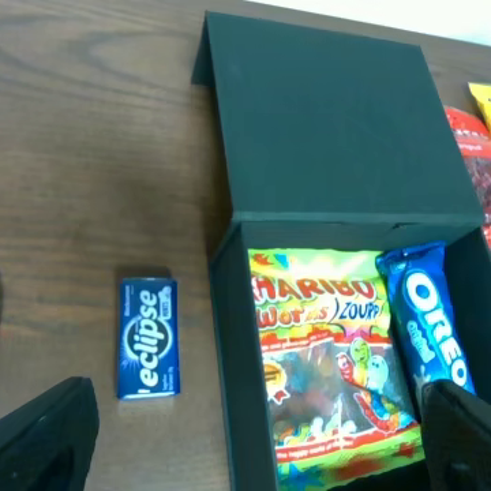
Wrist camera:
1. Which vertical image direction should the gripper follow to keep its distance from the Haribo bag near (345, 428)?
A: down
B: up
B
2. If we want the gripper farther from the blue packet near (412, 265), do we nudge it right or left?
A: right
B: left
B
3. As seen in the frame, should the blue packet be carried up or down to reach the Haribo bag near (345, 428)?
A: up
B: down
B
